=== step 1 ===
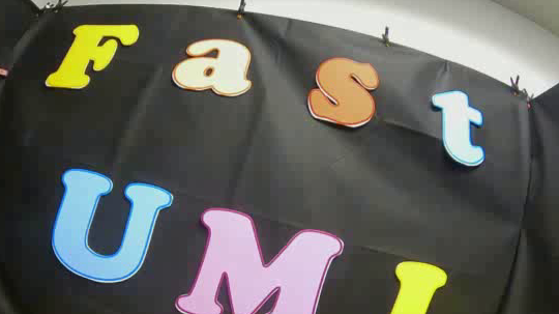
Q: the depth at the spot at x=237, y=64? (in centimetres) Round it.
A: ~102 cm
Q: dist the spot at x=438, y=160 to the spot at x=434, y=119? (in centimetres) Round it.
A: ~15 cm
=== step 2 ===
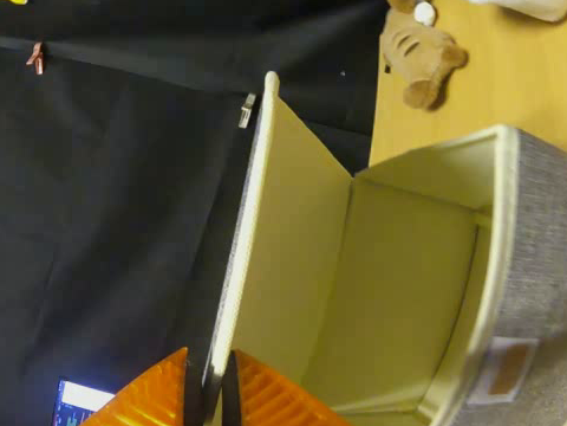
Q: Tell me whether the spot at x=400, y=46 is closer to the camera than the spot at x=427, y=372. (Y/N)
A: N
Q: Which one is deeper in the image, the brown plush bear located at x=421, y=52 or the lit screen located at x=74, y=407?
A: the lit screen
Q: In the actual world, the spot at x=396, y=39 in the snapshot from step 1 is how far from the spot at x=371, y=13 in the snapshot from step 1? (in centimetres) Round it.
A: ~17 cm
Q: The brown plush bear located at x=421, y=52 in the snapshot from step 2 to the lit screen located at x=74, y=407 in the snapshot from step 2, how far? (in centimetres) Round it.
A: ~128 cm
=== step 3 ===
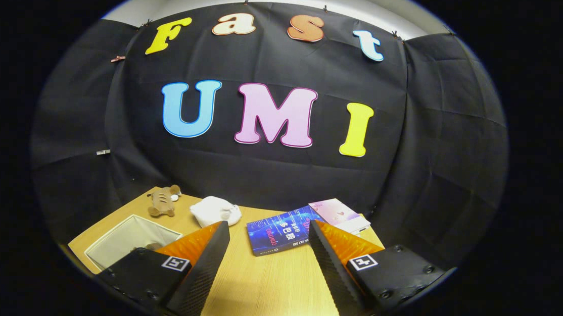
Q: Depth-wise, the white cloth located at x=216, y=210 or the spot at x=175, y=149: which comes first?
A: the white cloth located at x=216, y=210
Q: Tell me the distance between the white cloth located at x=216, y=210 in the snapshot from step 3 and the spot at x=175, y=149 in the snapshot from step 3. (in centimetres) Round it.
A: ~47 cm
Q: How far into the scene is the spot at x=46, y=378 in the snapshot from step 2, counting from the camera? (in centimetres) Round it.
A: ~97 cm
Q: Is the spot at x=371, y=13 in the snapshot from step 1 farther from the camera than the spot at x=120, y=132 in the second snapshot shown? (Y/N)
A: Y
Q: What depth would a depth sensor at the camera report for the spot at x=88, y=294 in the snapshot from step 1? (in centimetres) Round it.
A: ~72 cm
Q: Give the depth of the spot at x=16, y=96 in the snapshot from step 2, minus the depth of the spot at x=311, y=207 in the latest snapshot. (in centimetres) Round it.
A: 39 cm
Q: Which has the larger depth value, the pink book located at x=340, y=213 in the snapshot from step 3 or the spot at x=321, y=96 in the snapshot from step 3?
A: the spot at x=321, y=96 in the snapshot from step 3
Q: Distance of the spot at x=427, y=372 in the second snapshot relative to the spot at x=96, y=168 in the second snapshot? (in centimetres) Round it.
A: ~103 cm
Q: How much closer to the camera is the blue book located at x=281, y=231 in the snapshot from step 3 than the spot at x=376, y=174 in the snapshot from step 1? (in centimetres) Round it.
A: 39 cm
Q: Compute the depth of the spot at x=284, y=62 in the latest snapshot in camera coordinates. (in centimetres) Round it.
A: ~65 cm
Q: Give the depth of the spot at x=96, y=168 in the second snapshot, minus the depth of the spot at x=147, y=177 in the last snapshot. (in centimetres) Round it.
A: 26 cm
